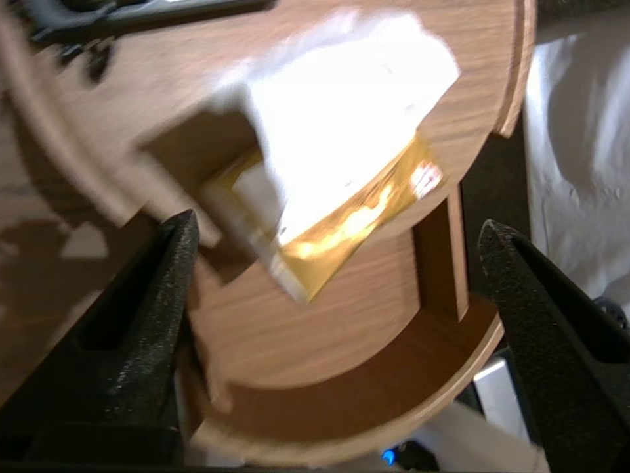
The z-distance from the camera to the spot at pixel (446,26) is 34.5 centimeters.
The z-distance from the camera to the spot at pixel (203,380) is 38.7 centimeters.
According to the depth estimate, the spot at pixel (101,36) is 24.4 centimeters from the camera.
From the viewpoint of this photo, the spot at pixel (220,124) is 28.3 centimeters away.
